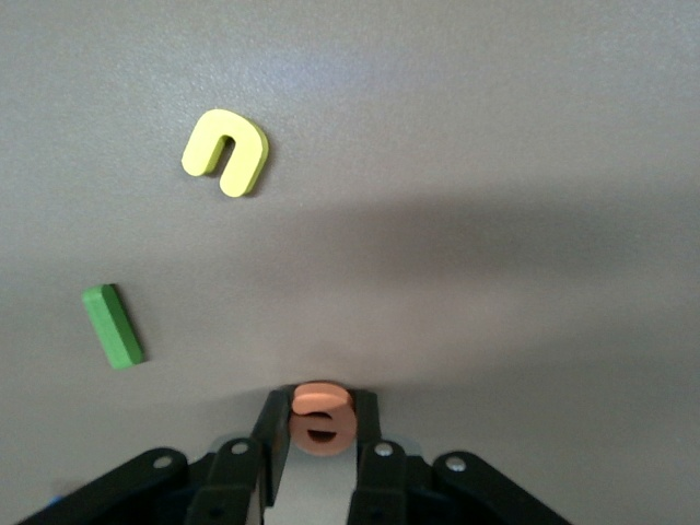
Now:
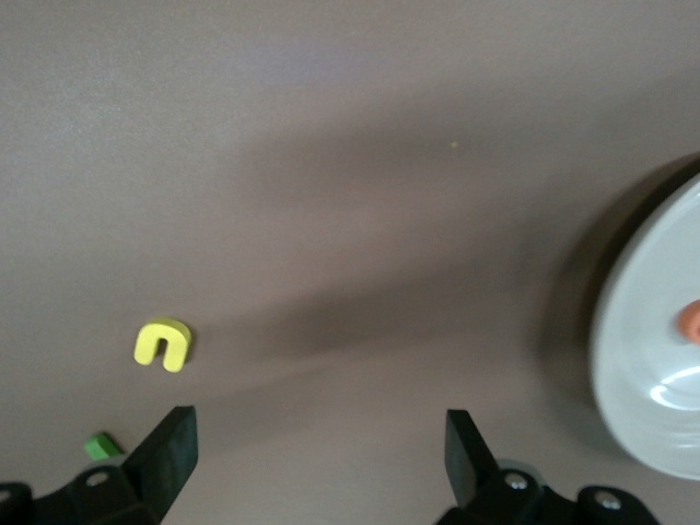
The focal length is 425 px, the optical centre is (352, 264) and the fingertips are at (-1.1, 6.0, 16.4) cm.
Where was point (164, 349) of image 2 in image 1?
[226, 156]
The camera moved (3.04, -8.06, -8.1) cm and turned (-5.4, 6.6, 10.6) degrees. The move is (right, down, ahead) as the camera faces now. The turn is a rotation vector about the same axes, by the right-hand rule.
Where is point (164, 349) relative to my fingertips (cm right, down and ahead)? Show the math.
In image 1: (226, 156)
Lens distortion: small
Without the rotation = (226, 156) rotated by (5.4, -6.6, -10.6) degrees = (143, 138)
Disparity in y = 138 - 349 = -211 px
Pixels from centre = 138 - 264 = -126 px
Depth = (focal length · move down - pixels from centre · move ahead) / disparity = (425 · (-8.06) - (-126) · (-8.1)) / (-211) = (-3425.5 - 1020.6) / (-211) = -4446.1 / (-211) = 21.1 cm
Right of the camera = (x - centre x) · depth / focal length = (164 - 352) · 21.1 / 425 = -9.3 cm
Down from the camera = (y - centre y) · depth / focal length = (349 - 264) · 21.1 / 425 = 4.2 cm
Offset = (right, down, depth) - fingertips = (-9.3, 4.2, 21.1) - (-1.1, 6.0, 16.4) = (-8.2, -1.8, 4.7) cm
Between the fingers? no
